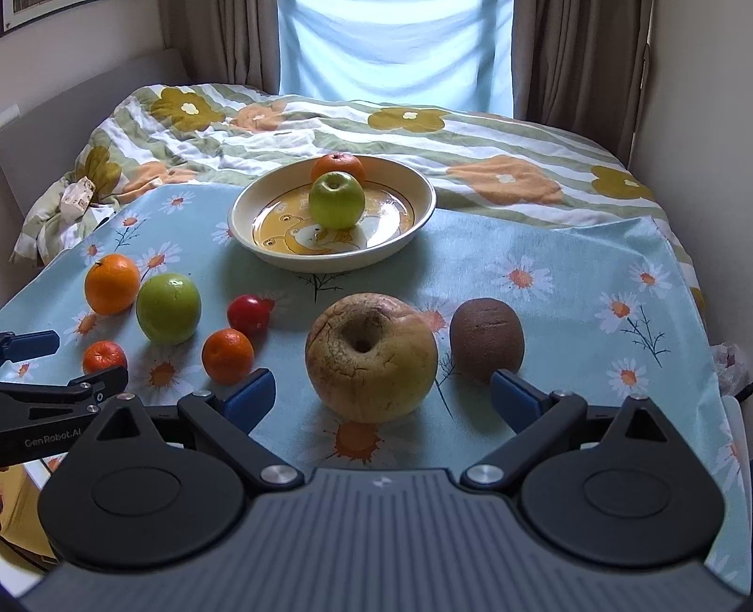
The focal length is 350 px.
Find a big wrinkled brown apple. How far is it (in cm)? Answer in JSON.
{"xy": [370, 347], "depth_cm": 17.7}
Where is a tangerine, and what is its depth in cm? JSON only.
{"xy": [113, 279], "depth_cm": 24.3}
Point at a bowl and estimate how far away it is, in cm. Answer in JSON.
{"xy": [270, 220], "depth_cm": 34.6}
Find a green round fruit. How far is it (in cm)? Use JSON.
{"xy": [168, 302], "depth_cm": 21.7}
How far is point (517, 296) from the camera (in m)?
0.271
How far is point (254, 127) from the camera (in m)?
1.141
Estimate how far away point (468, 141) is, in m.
0.950
